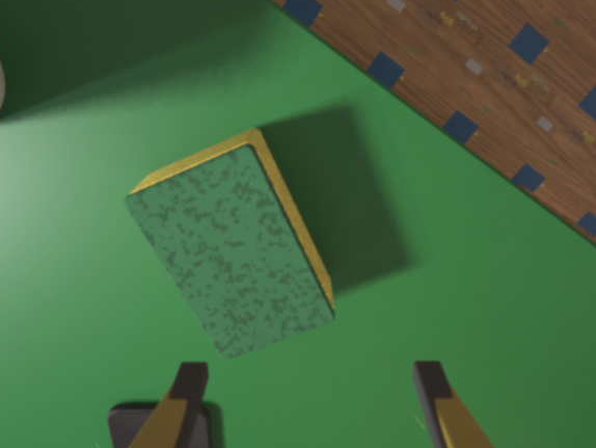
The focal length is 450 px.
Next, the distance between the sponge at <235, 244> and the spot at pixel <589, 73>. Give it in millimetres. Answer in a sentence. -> The segment joining the sponge at <235, 244> and the spot at pixel <589, 73> has a length of 872 mm.
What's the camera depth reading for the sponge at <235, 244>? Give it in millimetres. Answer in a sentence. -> The estimated depth of the sponge at <235, 244> from the camera is 224 mm.
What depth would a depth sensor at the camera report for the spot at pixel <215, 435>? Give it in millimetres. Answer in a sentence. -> From the look of it, the spot at pixel <215, 435> is 331 mm from the camera.
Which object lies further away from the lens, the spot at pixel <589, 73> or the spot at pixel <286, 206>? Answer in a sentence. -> Checking the spot at pixel <589, 73> against the spot at pixel <286, 206>, the farther from the camera turns out to be the spot at pixel <589, 73>.
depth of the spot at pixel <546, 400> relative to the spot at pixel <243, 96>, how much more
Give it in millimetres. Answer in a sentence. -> The offset in depth of the spot at pixel <546, 400> relative to the spot at pixel <243, 96> is 84 mm.
